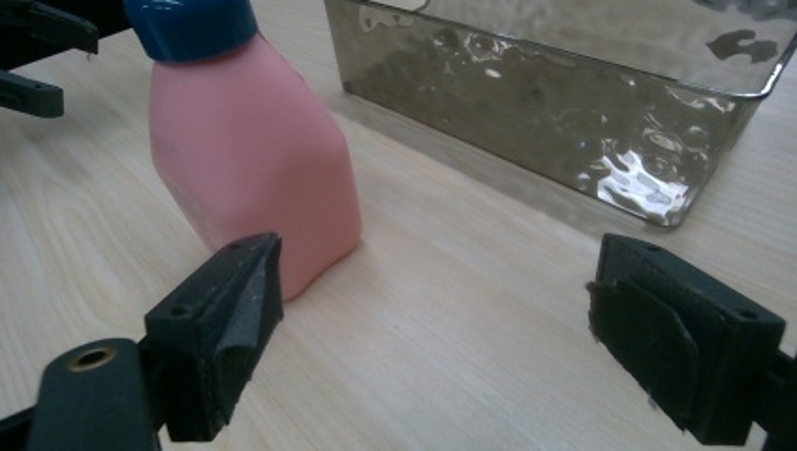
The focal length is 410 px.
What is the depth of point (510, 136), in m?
0.24
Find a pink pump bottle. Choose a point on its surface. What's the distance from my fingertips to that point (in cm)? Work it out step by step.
Where the fingertips would meet: at (430, 249), depth ≈ 11.2 cm
Pink pump bottle: at (250, 149), depth ≈ 14.3 cm
Forward = object depth - fingertip depth = 14.3 - 11.2 = 3.1 cm
Right of the fingertips ≈ -6.0 cm
Down from the fingertips ≈ -3.3 cm
Distance = √(forward² + right² + down²) = √(3.1² + (-6.0)² + (-3.3)²) = 7.5 cm
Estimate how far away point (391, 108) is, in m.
0.30
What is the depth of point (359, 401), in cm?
16.6
